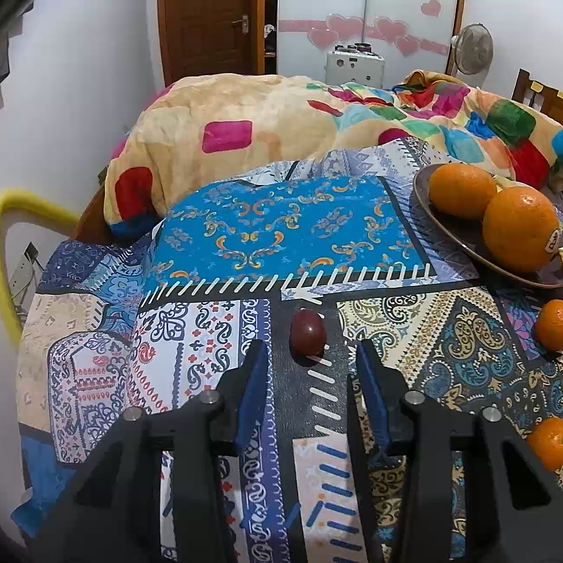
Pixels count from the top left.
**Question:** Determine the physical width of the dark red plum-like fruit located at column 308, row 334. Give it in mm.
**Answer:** 19 mm

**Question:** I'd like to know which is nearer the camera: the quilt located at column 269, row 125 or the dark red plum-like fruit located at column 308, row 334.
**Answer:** The dark red plum-like fruit

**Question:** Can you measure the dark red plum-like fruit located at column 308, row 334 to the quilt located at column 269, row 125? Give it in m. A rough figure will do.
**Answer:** 0.43 m

